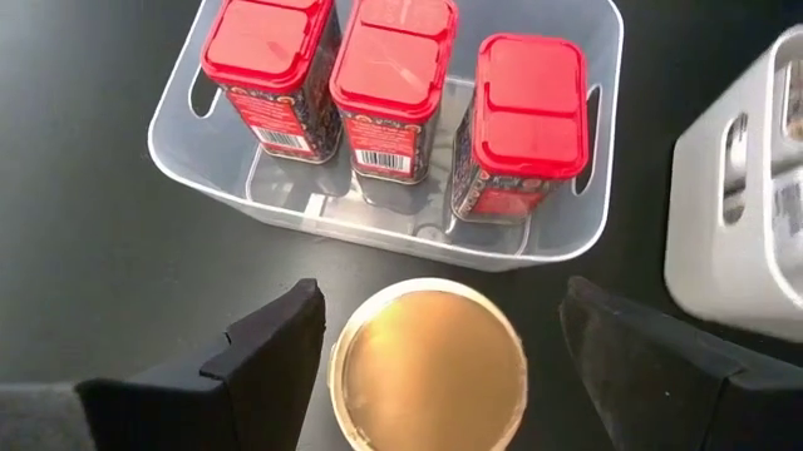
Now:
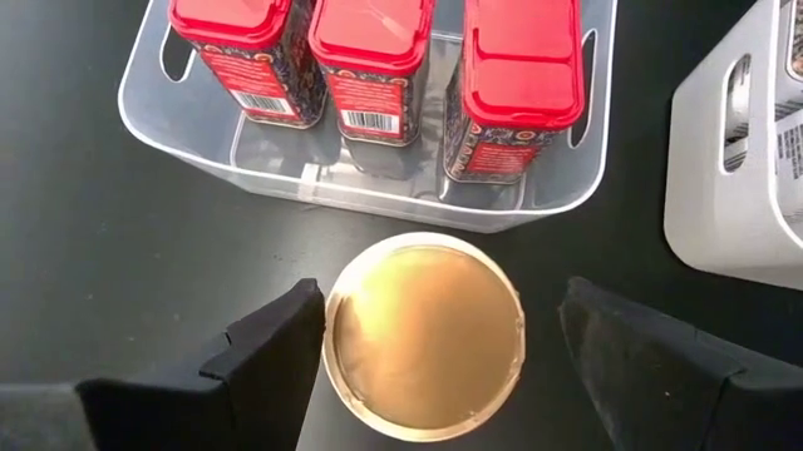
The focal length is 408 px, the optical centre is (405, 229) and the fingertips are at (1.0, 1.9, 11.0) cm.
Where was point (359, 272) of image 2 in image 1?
[368, 314]
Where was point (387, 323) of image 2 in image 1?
[392, 366]
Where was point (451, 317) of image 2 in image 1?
[455, 360]
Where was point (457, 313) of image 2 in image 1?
[461, 357]
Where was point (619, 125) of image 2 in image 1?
[621, 171]
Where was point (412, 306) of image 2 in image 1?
[417, 350]
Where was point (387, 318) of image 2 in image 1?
[392, 361]
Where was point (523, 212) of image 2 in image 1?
[527, 257]
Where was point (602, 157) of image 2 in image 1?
[605, 207]
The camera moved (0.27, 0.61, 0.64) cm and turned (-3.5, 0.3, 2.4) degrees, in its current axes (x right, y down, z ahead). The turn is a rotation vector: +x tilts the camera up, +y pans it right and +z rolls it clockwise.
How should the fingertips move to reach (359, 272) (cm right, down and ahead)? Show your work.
Match in image 1: (368, 314)
Lens distortion: small
With the camera's turn undone = (368, 314) rotated by (3.5, -0.3, -2.4) degrees = (369, 290)
Disparity in y = 290 - 272 = 18 px
Pixels from centre = 290 - 229 = 61 px
Depth = (focal length * move down - pixels from centre * move ahead) / disparity = (408 * 0.61 - 61 * 0.64) / 18 = (248.88 - 39.04) / 18 = 209.84 / 18 = 11.7 cm
Right of the camera = (x - centre x) * depth / focal length = (359 - 405) * 11.7 / 408 = -1.3 cm
Down from the camera = (y - centre y) * depth / focal length = (272 - 229) * 11.7 / 408 = 1.2 cm
Offset = (right, down, depth) - fingertips = (-1.3, 1.2, 11.7) - (1.0, 1.9, 11.0) = (-2.3, -0.7, 0.7) cm
Is that point where the fingertips would close? maybe
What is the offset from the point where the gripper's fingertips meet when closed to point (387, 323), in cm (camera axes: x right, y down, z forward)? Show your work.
Match in image 1: (392, 366)
Lens distortion: small
With the camera's turn undone = (392, 366) rotated by (3.5, -0.3, -2.4) degrees = (395, 339)
Disparity in y = 339 - 323 = 16 px
Pixels from centre = 339 - 229 = 110 px
Depth = (focal length * move down - pixels from centre * move ahead) / disparity = (408 * 0.61 - 110 * 0.64) / 16 = (248.88 - 70.4) / 16 = 178.48 / 16 = 11.2 cm
Right of the camera = (x - centre x) * depth / focal length = (387 - 405) * 11.2 / 408 = -0.5 cm
Down from the camera = (y - centre y) * depth / focal length = (323 - 229) * 11.2 / 408 = 2.6 cm
Offset = (right, down, depth) - fingertips = (-0.5, 2.6, 11.2) - (1.0, 1.9, 11.0) = (-1.5, 0.7, 0.2) cm
Is that point where the fingertips would close? yes
